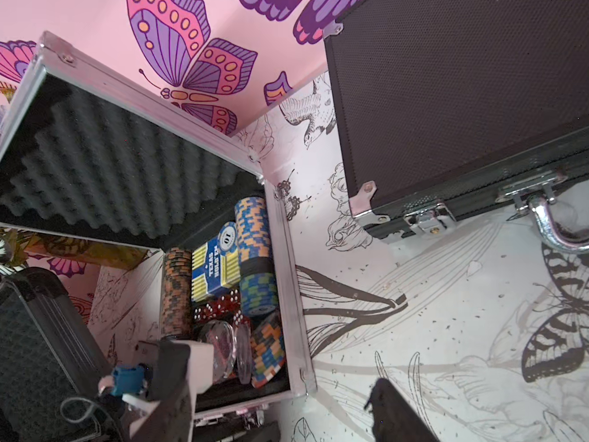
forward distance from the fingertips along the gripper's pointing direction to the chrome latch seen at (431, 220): 4.6 inches
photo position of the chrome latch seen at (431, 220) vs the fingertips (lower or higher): higher
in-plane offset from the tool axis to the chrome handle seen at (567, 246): 6.5 inches right, 0.0 inches up
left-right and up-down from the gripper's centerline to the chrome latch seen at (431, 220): 3.9 inches right, 0.1 inches up
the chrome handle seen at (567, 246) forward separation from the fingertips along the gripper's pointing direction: 3.5 inches
